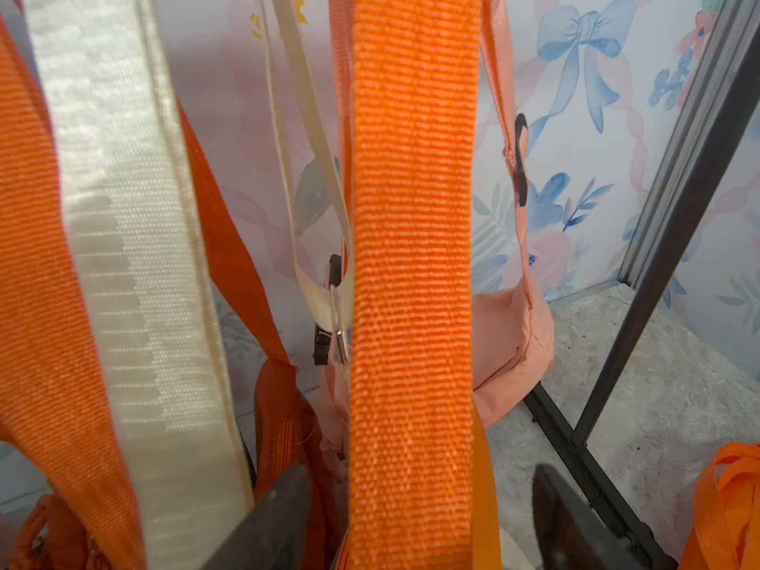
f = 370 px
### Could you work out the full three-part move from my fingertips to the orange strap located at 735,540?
29.1 cm right, then 27.9 cm down, then 13.9 cm forward

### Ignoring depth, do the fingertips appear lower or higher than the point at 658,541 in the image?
higher

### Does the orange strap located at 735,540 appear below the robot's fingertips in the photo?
yes

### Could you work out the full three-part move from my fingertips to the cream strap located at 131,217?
7.1 cm left, then 5.7 cm up, then 2.4 cm forward

